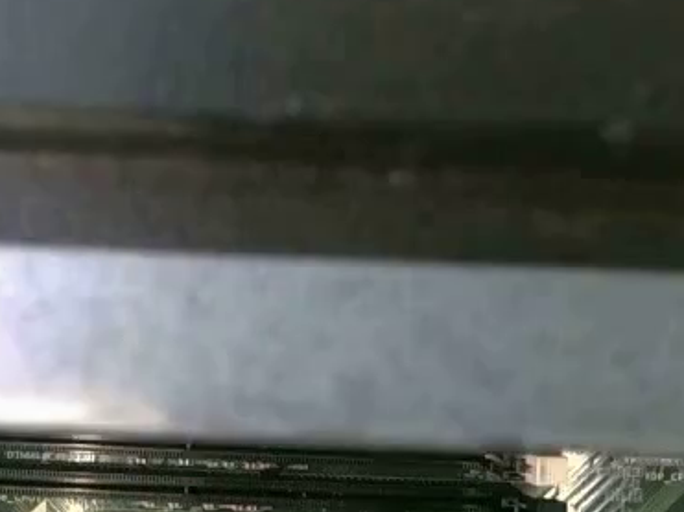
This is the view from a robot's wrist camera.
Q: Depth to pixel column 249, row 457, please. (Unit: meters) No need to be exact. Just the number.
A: 0.17
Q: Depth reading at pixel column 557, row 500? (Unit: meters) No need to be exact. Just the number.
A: 0.16
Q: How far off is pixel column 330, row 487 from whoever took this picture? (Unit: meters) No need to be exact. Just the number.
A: 0.17
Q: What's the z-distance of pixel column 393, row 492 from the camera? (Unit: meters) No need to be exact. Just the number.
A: 0.17
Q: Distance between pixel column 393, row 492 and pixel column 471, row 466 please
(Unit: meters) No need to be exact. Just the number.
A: 0.02
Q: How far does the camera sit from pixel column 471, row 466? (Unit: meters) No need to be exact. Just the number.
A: 0.17
